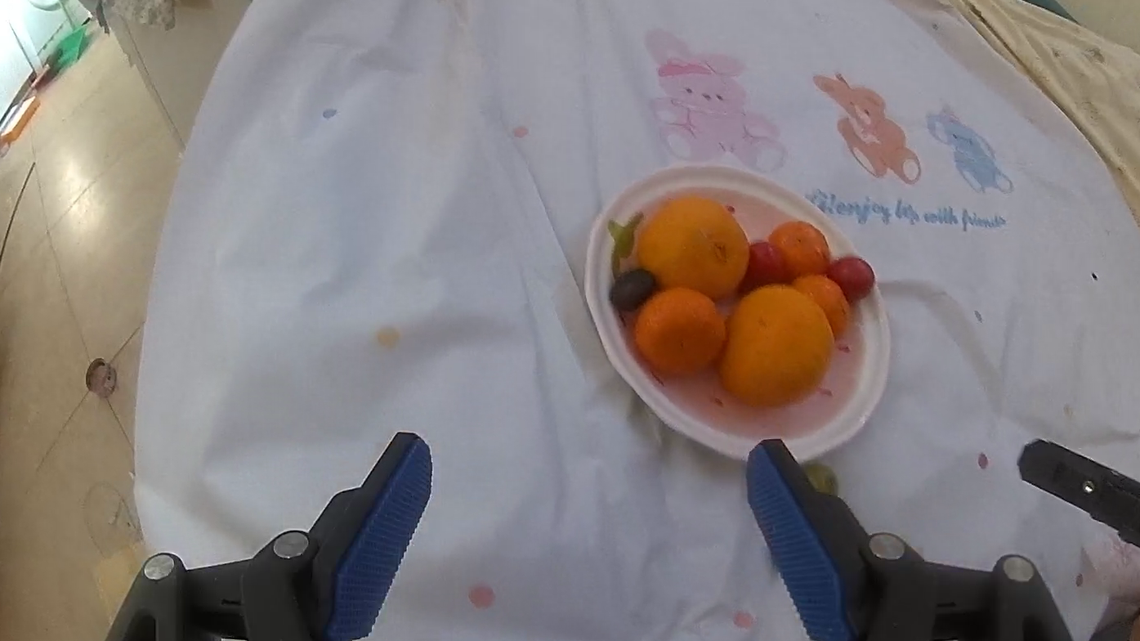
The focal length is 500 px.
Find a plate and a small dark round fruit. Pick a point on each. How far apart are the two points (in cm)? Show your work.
Plate: at (695, 405), depth ≈ 25.7 cm
Small dark round fruit: at (632, 287), depth ≈ 26.1 cm
Difference in the image plane ≈ 7.1 cm
Depth difference = 26.1 − 25.7 = 0.4 cm
Straight-line distance = √(difference in the image plane² + depth difference²) = √(7.1² + 0.4²) = 7.1 cm
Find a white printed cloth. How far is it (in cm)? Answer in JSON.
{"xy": [477, 43], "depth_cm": 35.1}
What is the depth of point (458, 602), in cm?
17.9
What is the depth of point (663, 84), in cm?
38.4
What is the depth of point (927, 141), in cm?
41.7
